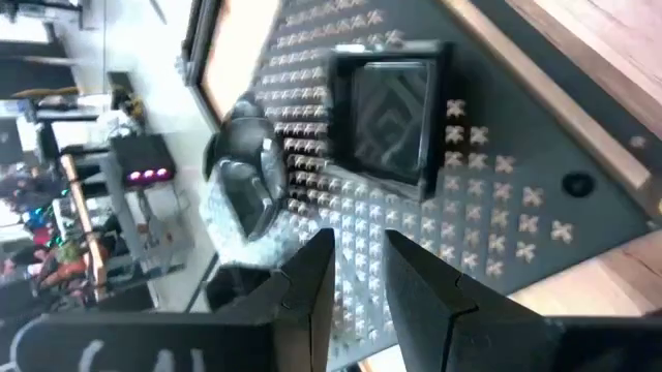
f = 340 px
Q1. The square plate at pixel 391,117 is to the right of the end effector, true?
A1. Yes

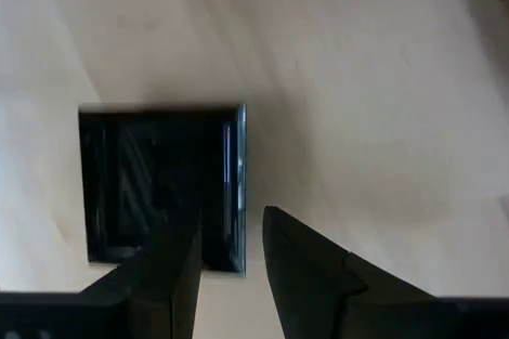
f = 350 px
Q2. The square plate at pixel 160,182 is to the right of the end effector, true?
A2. No

